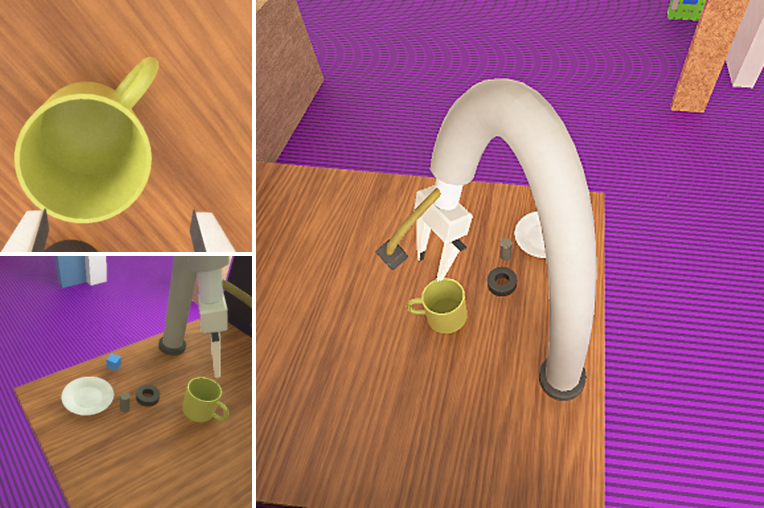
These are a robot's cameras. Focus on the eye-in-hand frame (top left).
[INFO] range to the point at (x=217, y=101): 0.275 m
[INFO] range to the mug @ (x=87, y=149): 0.270 m
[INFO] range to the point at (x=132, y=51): 0.259 m
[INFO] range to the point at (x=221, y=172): 0.291 m
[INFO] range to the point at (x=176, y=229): 0.300 m
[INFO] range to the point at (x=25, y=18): 0.245 m
